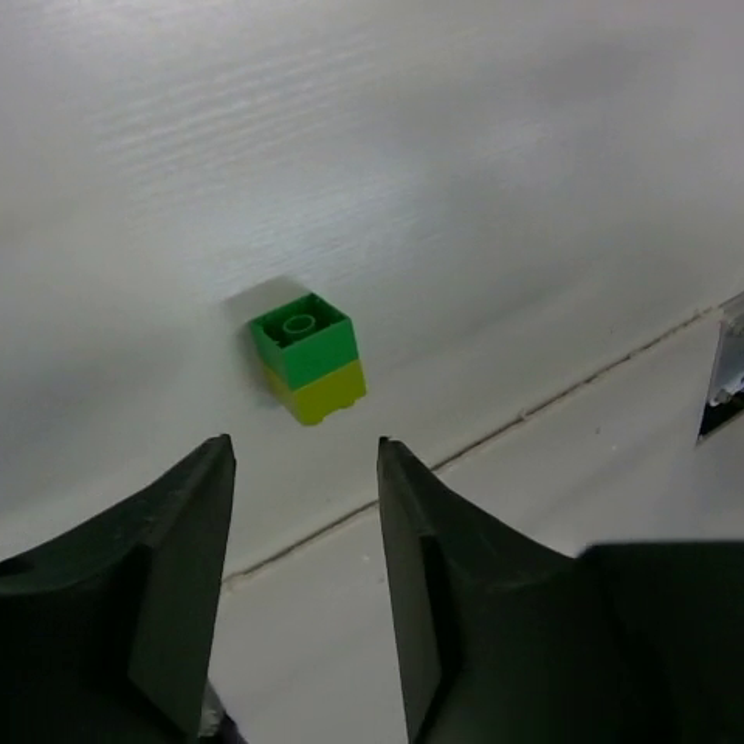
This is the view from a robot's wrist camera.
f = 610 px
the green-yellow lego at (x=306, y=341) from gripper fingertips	0.085 metres.
